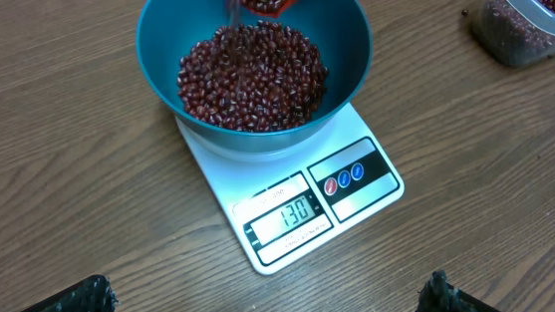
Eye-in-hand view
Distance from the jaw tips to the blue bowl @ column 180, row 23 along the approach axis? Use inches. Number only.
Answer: 8.9
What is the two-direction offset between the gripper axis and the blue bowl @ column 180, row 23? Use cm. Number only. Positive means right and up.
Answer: [-7.4, +7.2]
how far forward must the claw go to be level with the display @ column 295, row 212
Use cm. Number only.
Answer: 15.9
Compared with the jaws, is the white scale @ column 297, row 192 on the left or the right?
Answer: right
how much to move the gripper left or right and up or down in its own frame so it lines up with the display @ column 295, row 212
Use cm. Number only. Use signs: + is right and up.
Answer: [+2.0, -7.0]
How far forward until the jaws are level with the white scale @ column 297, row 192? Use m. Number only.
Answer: 0.170
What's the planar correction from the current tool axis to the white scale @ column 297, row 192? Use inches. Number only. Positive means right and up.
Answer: [+0.9, -2.3]
